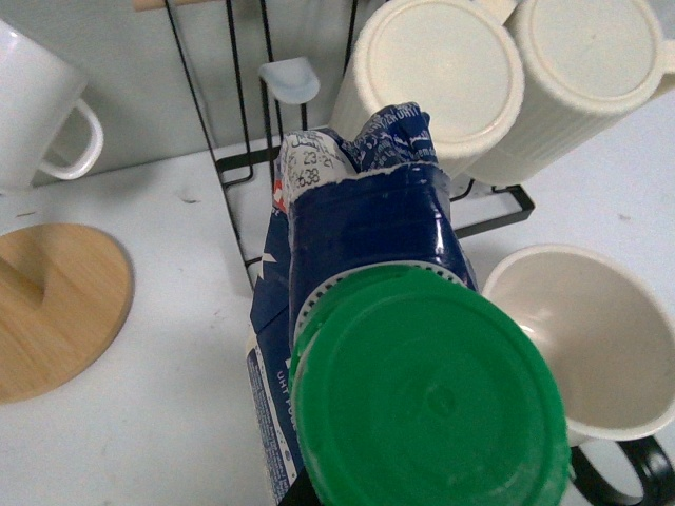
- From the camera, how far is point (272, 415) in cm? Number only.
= 12.4
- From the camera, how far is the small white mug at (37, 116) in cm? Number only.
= 19.0
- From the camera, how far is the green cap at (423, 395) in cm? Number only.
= 5.9
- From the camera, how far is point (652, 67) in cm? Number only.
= 18.7
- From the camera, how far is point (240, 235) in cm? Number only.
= 31.2
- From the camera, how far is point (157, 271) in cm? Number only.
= 29.7
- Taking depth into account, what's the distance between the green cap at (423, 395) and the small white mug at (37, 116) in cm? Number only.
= 21.5
